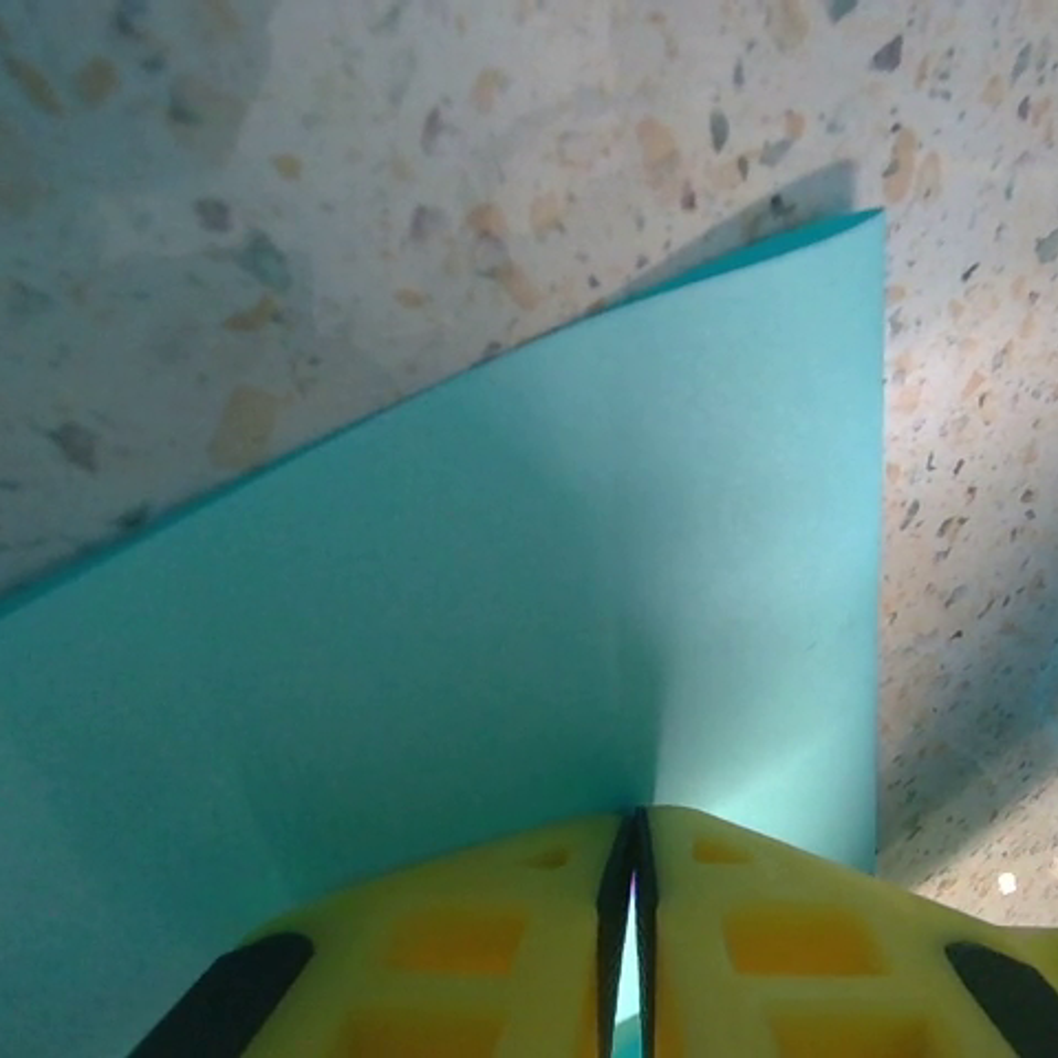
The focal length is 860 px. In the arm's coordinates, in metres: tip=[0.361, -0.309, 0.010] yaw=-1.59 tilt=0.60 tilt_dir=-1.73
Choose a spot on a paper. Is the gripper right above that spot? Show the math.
Paper: pixel (571, 585)
Going straight down, the gripper lands at: (624, 843)
Error right in the picture ≈ -0.006 m
Error up in the picture ≈ 0.038 m
Picture right, in the arm's axes = (cos(yaw), sin(yaw)) = (cos(-1.59), sin(-1.59)) = (-0.019, -1.000)
Picture up, in the arm's axes = (-sin(yaw), cos(yaw)) = (1.000, -0.019)
Move = error right × picture right + error up × picture up = -0.006 × (-0.019, -1.000) + 0.038 × (1.000, -0.019) = (0.038, 0.005) m
New position = tip + move = (0.361, -0.309) + (0.038, 0.005) = (0.399, -0.304) m
Length of the move = √(0.038² + 0.005²) = 0.038 m
Lined up (within 0.02 m)? 0.038 ≥ 0.02, so no
